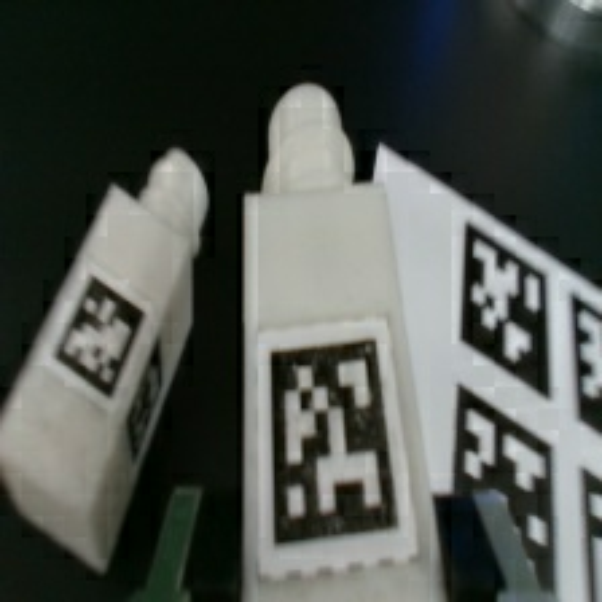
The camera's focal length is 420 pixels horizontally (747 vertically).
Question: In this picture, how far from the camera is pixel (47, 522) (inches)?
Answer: 5.2

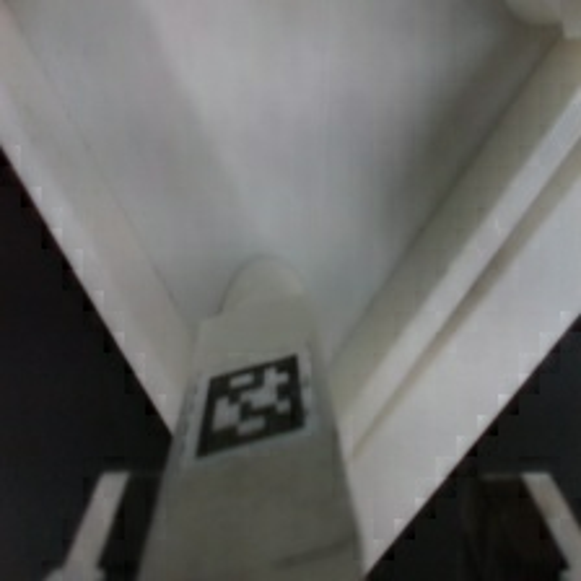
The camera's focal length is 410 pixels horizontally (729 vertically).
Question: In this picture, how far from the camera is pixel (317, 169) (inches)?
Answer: 5.3

